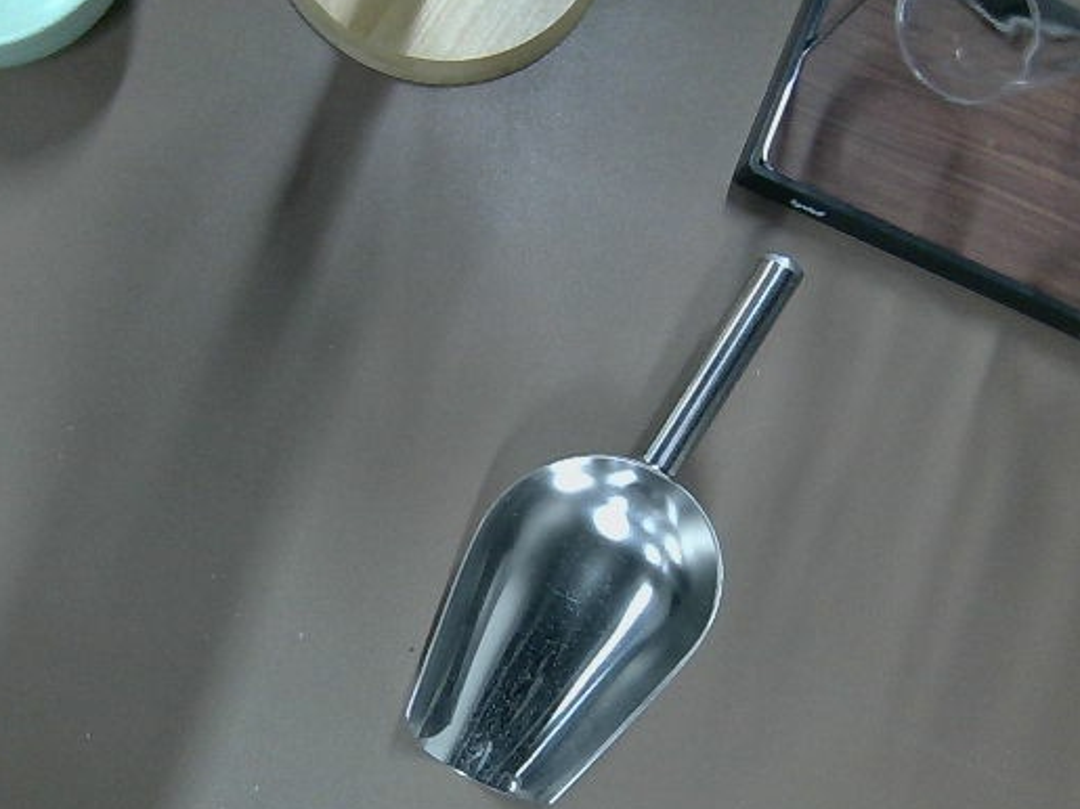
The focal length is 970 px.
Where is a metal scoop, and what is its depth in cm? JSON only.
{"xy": [584, 596], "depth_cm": 38.6}
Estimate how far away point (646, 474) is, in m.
0.368
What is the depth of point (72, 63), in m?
0.398
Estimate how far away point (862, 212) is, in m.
0.416
